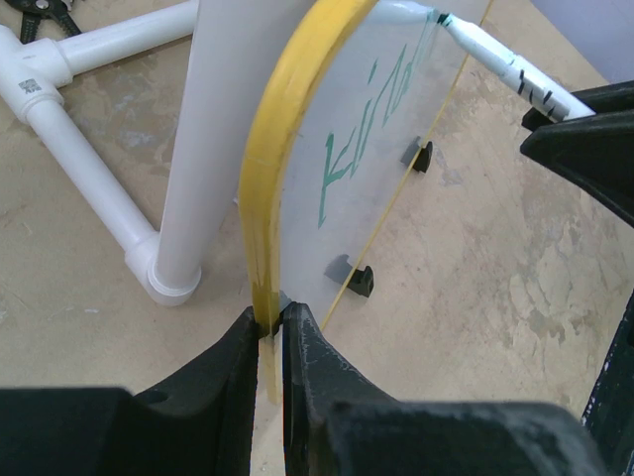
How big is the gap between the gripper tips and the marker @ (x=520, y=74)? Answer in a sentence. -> The Euclidean distance from the gripper fingertips to the marker @ (x=520, y=74) is 12.0 cm.
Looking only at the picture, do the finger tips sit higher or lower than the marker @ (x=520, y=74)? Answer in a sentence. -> In the picture, the finger tips appear lower than the marker @ (x=520, y=74).
